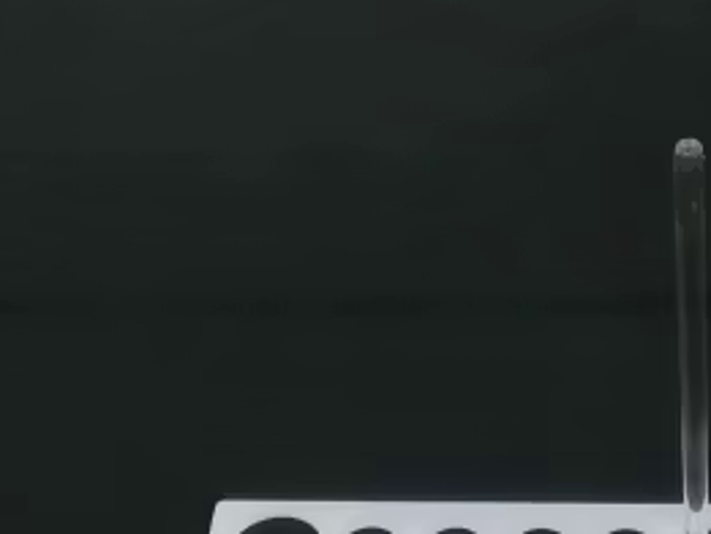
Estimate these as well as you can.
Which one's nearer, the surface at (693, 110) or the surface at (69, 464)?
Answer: the surface at (69, 464)
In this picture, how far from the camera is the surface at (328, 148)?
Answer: 33.9 in
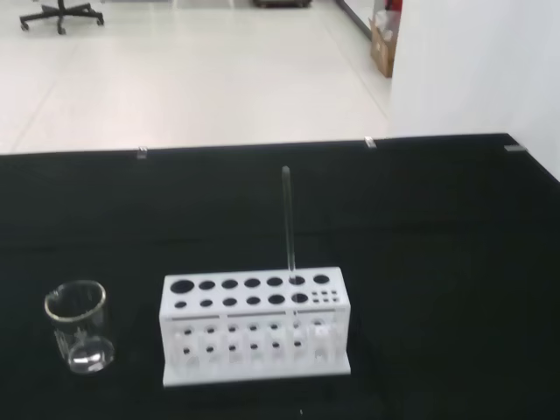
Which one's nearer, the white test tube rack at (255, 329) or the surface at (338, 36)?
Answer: the white test tube rack at (255, 329)
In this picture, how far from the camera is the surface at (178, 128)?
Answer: 111.3 in
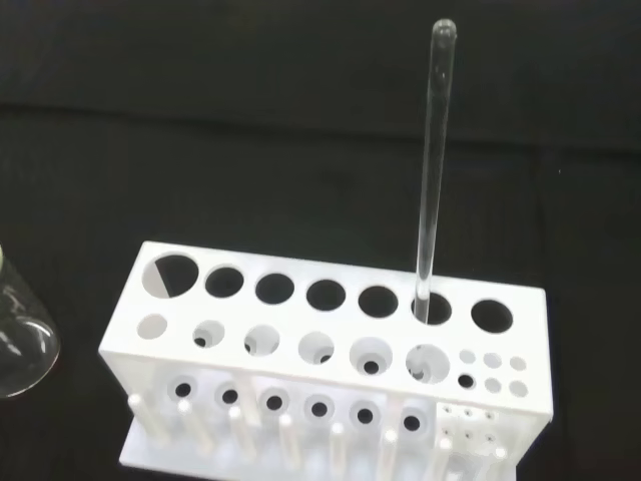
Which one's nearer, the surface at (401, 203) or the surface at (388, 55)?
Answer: the surface at (401, 203)
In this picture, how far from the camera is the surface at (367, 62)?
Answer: 23.2 in
